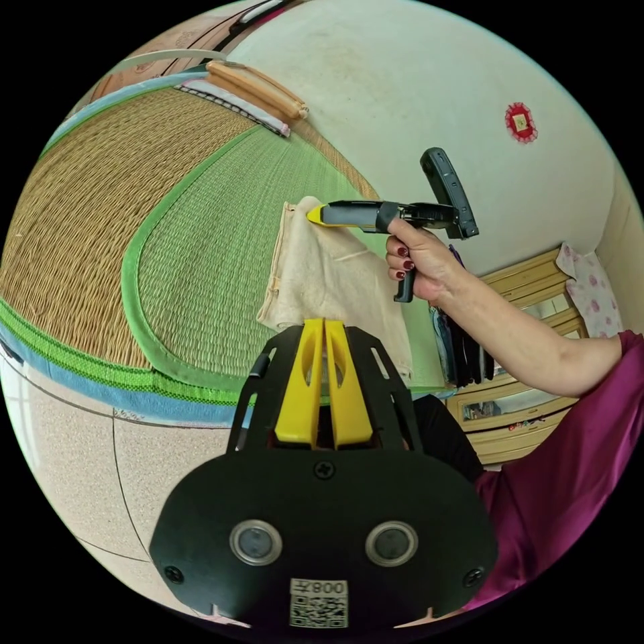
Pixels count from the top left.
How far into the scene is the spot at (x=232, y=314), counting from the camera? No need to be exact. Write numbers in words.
ten inches
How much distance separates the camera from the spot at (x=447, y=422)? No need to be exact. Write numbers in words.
thirty-three inches
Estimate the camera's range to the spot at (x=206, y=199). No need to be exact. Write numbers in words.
ten inches
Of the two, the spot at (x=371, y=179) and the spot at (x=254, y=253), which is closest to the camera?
the spot at (x=254, y=253)
